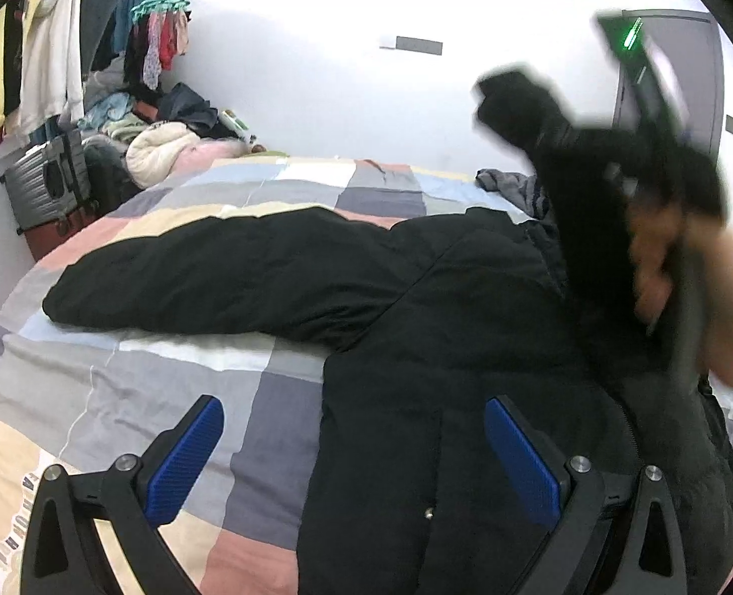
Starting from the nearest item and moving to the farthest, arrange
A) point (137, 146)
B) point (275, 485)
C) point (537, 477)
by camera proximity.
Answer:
point (537, 477), point (275, 485), point (137, 146)

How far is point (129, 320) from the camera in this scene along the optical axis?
264 mm

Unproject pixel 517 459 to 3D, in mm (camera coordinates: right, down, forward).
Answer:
(49, 51, 79)

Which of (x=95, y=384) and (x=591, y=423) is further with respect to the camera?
(x=95, y=384)

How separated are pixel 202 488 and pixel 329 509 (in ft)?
0.337

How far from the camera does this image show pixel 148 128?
1163 mm

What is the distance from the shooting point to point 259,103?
1469 mm

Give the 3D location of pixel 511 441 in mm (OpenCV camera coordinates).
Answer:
(48, 47, 85)

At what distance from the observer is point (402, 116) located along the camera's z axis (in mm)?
1525

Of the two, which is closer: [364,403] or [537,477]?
[537,477]

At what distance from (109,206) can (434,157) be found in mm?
1844

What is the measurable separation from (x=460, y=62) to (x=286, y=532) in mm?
1946

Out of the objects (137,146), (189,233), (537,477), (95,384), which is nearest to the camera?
(537,477)

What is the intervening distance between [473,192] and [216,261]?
2.232 ft

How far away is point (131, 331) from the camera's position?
0.278 meters

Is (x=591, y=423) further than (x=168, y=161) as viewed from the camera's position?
No

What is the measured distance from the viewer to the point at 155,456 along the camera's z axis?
0.063 metres

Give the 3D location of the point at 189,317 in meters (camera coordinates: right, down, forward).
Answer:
(-0.175, 0.019, 0.270)

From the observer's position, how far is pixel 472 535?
13.3 cm

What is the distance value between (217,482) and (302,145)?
181.3 centimetres

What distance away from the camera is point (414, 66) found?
1338 millimetres

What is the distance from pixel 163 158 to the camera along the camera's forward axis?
119.7cm

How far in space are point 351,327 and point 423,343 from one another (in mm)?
66
